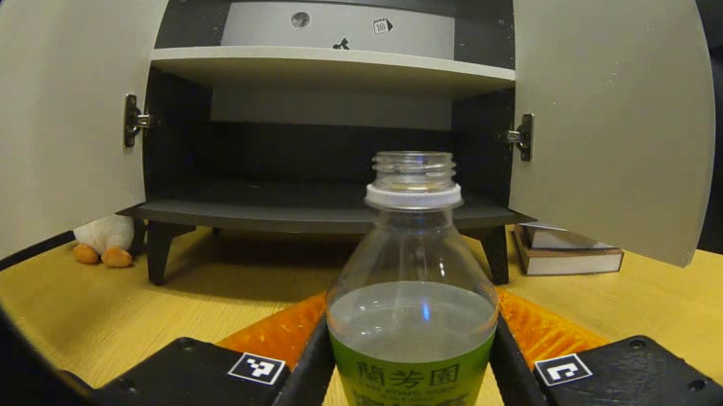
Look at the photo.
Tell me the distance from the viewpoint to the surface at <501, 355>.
9.5 centimetres

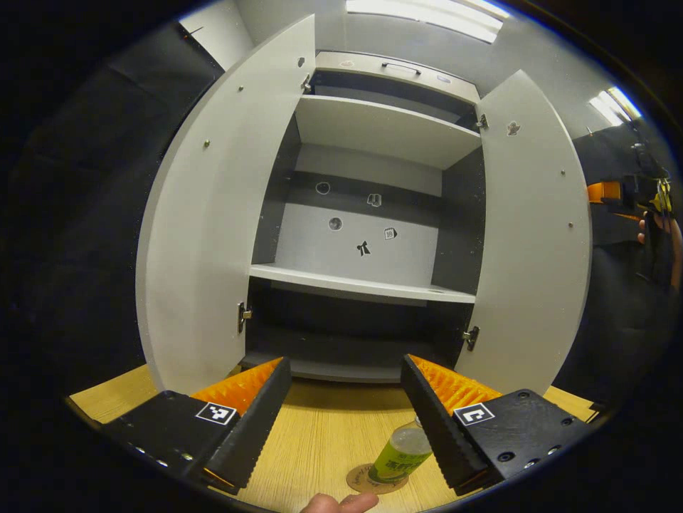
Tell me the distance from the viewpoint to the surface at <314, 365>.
41.7 centimetres

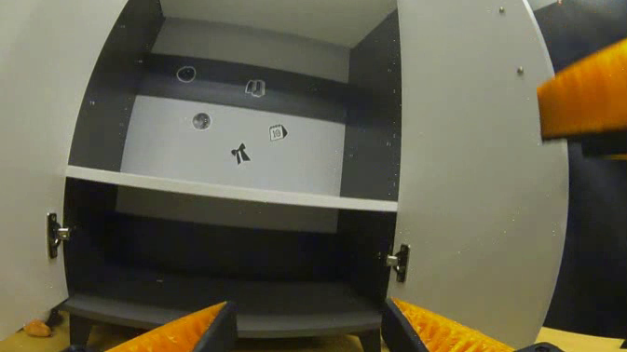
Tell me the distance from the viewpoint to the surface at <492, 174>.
26.5 centimetres

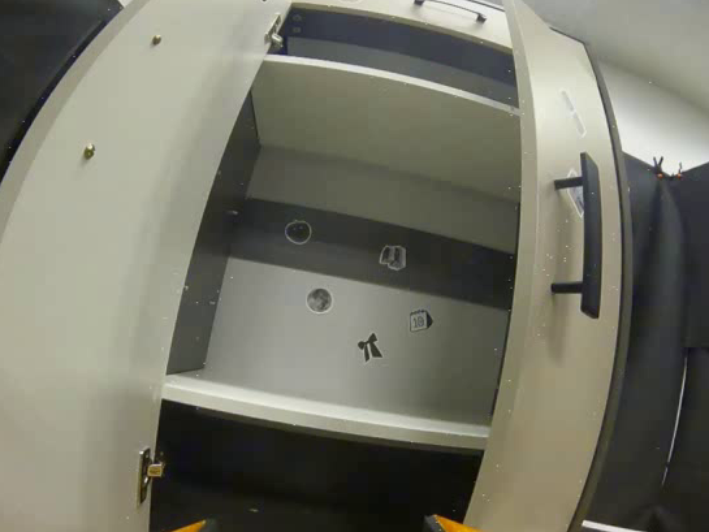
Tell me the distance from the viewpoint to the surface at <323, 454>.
58.2 centimetres

